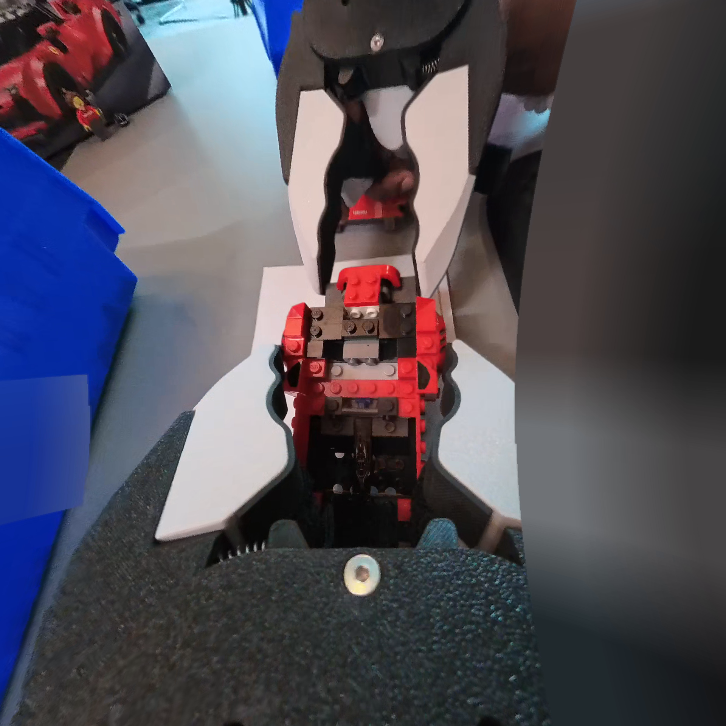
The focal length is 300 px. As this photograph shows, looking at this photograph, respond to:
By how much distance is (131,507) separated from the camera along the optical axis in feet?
0.211

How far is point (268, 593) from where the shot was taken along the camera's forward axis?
48mm

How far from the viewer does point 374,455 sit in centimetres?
13.6

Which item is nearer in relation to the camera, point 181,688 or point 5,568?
point 181,688

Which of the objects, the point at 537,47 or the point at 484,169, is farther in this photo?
the point at 484,169

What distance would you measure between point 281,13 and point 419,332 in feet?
0.994

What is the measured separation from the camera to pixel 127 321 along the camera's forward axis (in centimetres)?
22.6

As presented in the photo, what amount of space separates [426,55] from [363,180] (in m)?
0.056

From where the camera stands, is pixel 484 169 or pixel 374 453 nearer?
pixel 374 453

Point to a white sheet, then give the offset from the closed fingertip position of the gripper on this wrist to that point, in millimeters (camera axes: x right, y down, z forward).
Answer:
(275, 298), offset (-62, -36, 70)

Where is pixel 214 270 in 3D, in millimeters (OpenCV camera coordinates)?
(-115, -71, 236)

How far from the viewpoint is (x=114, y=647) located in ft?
0.149

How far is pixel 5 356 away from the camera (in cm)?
14.2

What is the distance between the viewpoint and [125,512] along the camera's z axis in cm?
6.3

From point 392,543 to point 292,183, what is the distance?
6.69 inches

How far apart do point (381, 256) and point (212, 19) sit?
3.416 meters

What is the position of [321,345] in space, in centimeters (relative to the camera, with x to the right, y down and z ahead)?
(-1.8, -0.8, 13.5)

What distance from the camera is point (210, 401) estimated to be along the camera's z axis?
9.3cm
